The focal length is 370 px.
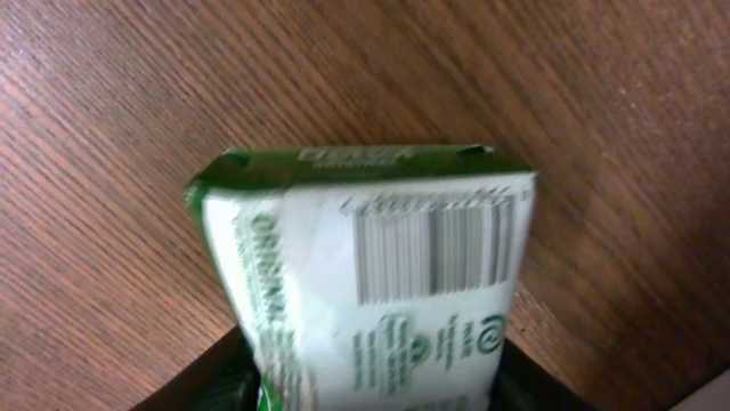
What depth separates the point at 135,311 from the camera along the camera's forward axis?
94 mm

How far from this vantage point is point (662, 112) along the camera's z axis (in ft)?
0.297

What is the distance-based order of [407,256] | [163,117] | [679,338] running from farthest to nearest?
[679,338], [163,117], [407,256]

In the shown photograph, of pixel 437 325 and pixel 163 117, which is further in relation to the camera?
pixel 163 117

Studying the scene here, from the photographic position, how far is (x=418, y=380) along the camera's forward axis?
6.5 cm

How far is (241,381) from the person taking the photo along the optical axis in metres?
0.073

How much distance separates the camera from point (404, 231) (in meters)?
0.057

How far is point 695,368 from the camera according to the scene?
113 millimetres

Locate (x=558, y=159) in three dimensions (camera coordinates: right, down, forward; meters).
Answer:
(0.048, -0.012, 0.092)

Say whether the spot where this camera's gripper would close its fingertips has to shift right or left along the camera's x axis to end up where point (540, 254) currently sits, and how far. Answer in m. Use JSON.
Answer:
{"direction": "right", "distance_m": 0.047}

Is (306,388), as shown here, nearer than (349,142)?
Yes

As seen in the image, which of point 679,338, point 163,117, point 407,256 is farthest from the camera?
point 679,338

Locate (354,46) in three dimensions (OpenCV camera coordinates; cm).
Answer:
(-0.3, -3.5, 8.1)

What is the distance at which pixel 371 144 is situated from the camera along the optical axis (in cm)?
8.7

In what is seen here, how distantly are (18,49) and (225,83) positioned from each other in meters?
0.042

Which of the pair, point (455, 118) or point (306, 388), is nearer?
point (306, 388)

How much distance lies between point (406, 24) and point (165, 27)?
0.051 meters

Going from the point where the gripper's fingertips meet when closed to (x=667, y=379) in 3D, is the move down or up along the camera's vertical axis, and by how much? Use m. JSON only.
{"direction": "down", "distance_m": 0.020}

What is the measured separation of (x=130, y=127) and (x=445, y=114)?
0.072 m

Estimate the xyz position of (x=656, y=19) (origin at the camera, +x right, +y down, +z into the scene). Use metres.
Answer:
(0.067, -0.043, 0.085)

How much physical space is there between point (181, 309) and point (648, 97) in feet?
0.420

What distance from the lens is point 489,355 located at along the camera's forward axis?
66 mm

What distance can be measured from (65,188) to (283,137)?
0.052 meters

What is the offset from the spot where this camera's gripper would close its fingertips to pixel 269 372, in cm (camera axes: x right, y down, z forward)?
(-1.6, -0.5, -3.2)

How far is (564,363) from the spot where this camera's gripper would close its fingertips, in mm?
62

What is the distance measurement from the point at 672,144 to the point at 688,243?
1.15 inches

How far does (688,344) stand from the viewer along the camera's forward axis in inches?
4.33
